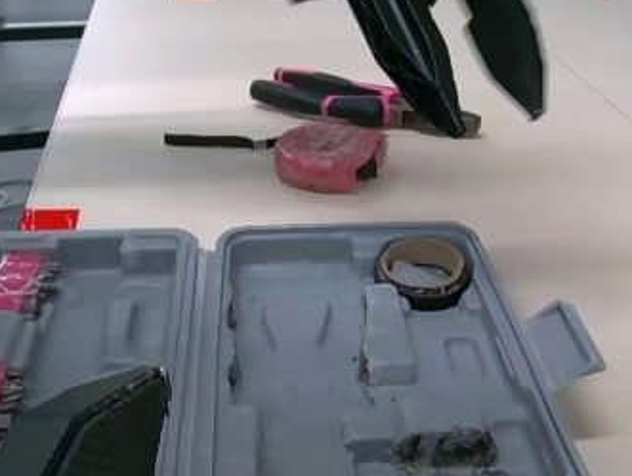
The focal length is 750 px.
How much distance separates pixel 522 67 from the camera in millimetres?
270

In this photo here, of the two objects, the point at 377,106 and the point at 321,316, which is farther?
the point at 377,106

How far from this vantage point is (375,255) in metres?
0.341

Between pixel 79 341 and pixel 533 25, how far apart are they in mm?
211

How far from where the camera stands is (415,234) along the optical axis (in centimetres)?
34.8

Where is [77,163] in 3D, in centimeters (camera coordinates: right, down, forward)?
(-14.2, -4.3, 46.3)

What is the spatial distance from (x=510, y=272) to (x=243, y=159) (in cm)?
18.5

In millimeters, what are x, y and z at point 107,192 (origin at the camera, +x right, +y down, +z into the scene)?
(-115, -24, 429)

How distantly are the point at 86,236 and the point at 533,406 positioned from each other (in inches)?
8.18

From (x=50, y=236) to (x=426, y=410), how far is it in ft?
0.621

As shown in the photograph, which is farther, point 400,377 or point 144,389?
point 400,377

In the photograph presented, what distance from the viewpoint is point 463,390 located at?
266 millimetres

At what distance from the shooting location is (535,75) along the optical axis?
270mm

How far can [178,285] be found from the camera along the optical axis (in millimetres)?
323

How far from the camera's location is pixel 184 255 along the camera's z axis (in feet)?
1.103

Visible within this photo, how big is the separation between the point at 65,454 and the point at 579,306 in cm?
28.8

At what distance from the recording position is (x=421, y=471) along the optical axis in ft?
0.786

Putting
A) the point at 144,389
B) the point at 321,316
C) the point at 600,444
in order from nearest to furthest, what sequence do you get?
the point at 144,389 → the point at 600,444 → the point at 321,316

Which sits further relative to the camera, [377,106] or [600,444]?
[377,106]

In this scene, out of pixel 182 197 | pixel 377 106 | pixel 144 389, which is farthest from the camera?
pixel 377 106

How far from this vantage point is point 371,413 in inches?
10.16

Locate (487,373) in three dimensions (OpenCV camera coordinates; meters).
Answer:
(0.064, 0.051, 0.273)
